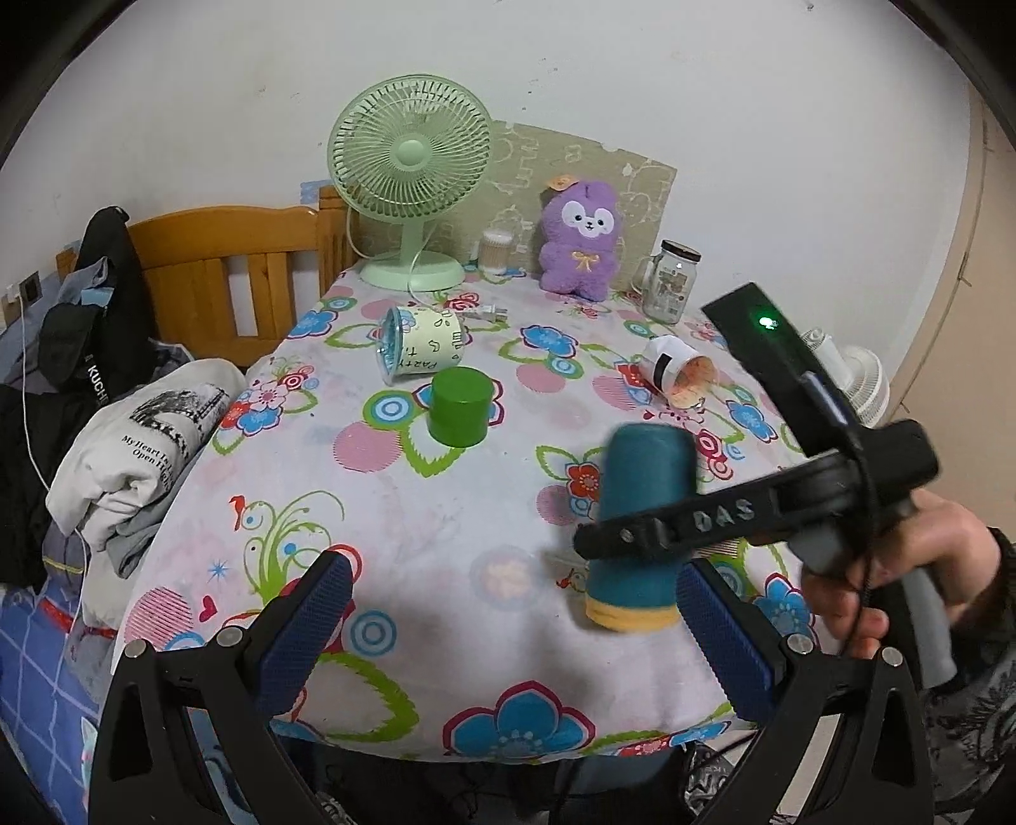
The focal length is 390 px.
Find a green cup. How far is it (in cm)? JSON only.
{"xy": [460, 407], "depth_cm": 29.1}
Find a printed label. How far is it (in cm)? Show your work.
Location: (422, 343)
Opposite edges: (428, 307), (428, 372)
Size in the image = 372 - 307 = 65 px
Physical size ≈ 6.2 cm
Depth = focal length * physical size / size in the image = 390 * 6.2 / 65 = 37.2 cm
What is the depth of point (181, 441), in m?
0.360
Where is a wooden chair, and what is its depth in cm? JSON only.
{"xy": [225, 233], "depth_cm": 52.3}
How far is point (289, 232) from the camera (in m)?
0.556
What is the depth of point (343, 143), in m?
0.352
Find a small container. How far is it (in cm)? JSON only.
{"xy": [497, 249], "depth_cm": 62.7}
